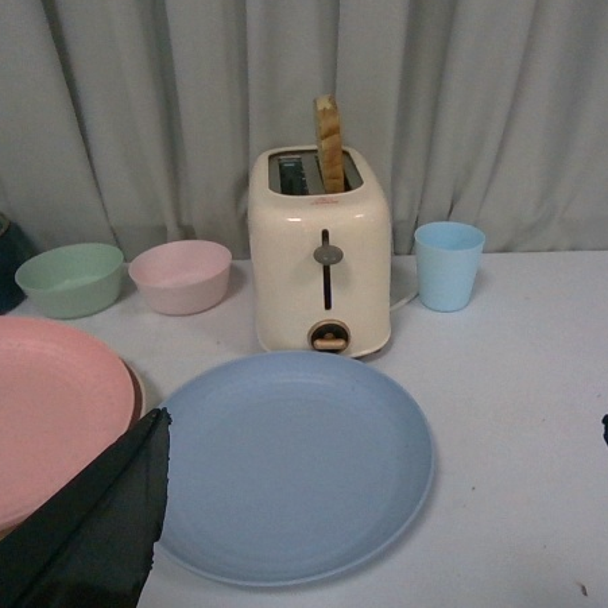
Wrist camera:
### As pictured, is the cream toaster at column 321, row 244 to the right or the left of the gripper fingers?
Left.

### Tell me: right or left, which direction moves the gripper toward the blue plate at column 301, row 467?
Left.

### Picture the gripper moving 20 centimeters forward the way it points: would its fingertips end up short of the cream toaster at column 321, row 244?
Yes.

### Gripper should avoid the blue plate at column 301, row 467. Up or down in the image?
Up.

